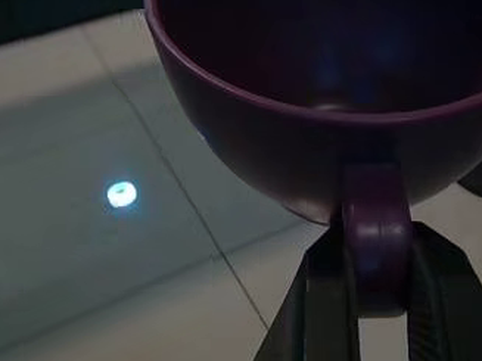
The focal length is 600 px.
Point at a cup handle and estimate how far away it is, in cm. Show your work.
Pixel: (376, 218)
Endpoints: (368, 166), (390, 315)
Size in the image = √((390 − 368)² + (315 − 166)²) = 151 px
Actual size ≈ 2.5 cm
Distance from the camera = focal length × actual size / size in the image = 600 × 2.5 / 151 = 9.9 cm
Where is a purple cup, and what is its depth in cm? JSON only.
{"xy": [357, 40], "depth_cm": 16.9}
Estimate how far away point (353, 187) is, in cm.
10.0
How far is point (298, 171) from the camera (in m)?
0.111
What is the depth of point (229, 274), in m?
1.074
